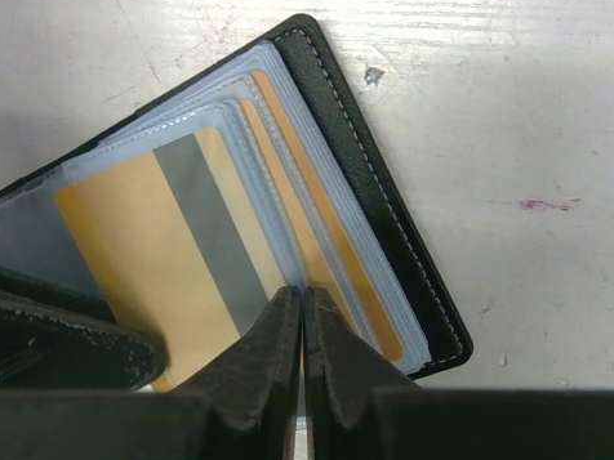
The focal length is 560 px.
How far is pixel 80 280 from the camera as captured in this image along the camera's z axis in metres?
0.175

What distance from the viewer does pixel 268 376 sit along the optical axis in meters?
0.084

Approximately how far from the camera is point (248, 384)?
8.1cm

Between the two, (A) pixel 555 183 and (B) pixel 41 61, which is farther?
(B) pixel 41 61

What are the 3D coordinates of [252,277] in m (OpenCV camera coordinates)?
(-0.015, 0.013, 0.154)

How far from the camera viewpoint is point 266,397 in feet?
0.248

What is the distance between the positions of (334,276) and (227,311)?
3.3 centimetres

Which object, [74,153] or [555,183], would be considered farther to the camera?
[74,153]

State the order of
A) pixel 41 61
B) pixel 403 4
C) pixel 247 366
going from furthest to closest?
pixel 41 61
pixel 403 4
pixel 247 366

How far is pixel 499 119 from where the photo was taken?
0.142 m

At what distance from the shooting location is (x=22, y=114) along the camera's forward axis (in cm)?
17.2

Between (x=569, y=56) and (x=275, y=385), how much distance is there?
108mm

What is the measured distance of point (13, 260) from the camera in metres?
0.180

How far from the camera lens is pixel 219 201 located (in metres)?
0.151

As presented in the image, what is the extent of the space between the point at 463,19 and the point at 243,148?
0.064 meters

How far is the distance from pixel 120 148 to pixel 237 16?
0.158 feet

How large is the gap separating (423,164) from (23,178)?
12.4 cm

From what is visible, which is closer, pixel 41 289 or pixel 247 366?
pixel 247 366

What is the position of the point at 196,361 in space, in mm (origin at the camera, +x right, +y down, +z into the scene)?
(-32, 39, 164)

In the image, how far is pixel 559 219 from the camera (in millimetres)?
144

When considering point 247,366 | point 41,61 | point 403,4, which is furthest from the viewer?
point 41,61

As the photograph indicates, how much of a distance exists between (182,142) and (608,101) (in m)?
0.108

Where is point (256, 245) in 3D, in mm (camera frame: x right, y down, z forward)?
(-14, 4, 152)
